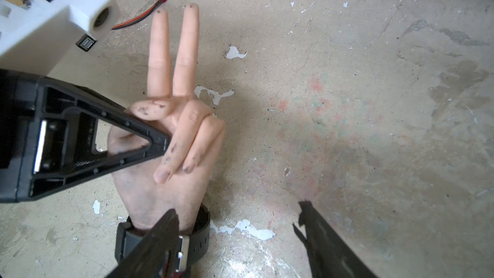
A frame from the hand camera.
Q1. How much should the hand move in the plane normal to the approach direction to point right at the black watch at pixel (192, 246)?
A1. 4.2 cm left, then 8.1 cm down.

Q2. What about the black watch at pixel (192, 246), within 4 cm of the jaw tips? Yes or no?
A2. No.

